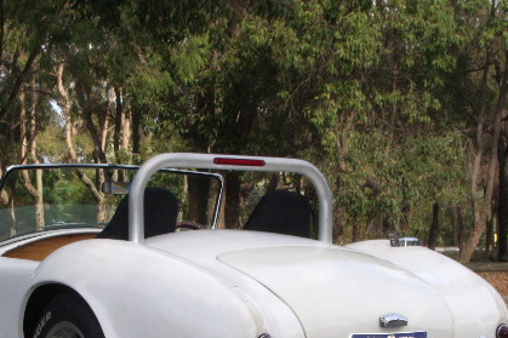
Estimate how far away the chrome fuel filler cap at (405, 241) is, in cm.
581.5
